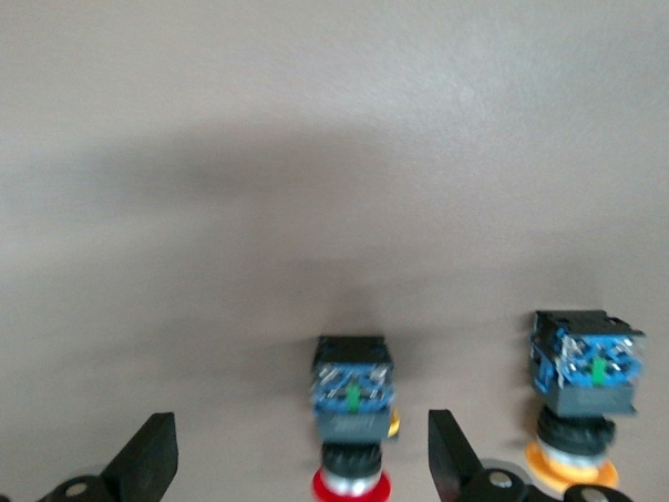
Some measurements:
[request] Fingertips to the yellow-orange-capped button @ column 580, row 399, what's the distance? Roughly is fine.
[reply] 0.12 m.
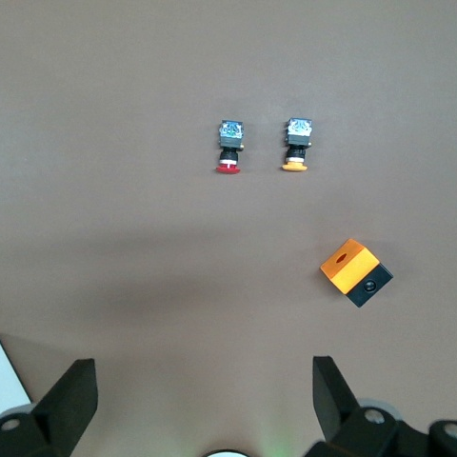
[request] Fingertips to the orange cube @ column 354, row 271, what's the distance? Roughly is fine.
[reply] 0.44 m.
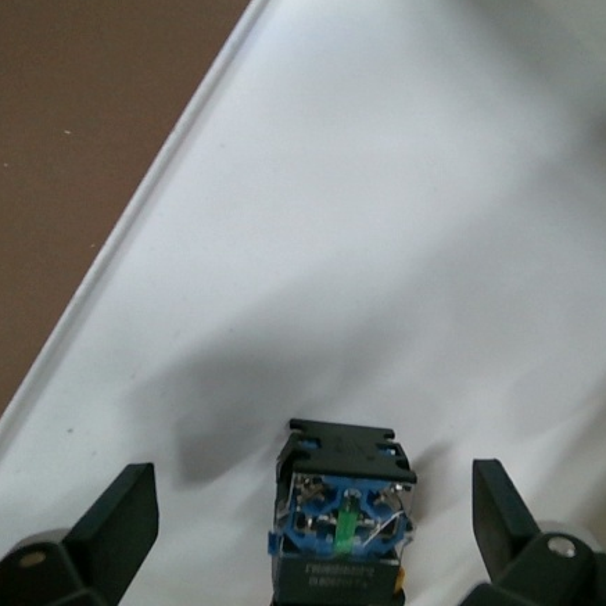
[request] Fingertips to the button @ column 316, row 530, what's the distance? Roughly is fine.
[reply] 0.03 m.
